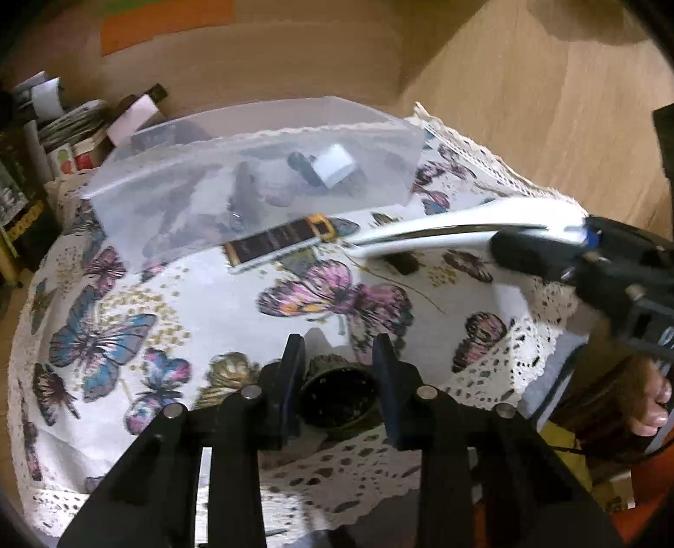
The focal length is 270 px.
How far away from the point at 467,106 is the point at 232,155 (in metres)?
0.373

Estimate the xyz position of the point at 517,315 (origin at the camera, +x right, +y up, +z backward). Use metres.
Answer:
(0.123, -0.028, -0.149)

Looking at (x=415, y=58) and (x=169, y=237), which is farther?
(x=415, y=58)

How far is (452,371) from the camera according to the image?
0.124 meters

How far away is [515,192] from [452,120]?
16.5 cm

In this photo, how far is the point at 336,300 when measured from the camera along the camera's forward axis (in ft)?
0.510

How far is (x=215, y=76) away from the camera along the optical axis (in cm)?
28.3

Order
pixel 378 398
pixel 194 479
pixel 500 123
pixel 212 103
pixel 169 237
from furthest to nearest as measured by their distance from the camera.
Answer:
pixel 212 103
pixel 500 123
pixel 169 237
pixel 378 398
pixel 194 479

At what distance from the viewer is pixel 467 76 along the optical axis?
0.288 meters

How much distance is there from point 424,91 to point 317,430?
0.509m

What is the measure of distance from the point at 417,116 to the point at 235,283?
0.434 metres

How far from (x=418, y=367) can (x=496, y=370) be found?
0.047 m

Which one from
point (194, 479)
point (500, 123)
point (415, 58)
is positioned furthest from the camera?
point (415, 58)

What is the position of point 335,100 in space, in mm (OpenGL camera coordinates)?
(-3, 212, -276)

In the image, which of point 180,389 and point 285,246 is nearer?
point 180,389

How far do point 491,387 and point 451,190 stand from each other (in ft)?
0.751

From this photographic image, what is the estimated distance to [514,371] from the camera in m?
0.117

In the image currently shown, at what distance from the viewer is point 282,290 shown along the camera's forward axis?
15.7cm

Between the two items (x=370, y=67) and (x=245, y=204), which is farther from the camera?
(x=370, y=67)

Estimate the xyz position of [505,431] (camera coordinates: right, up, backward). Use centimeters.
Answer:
(4.8, -4.5, -5.5)

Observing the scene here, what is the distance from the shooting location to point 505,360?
0.123m

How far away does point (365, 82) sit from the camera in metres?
0.398

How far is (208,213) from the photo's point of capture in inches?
6.25
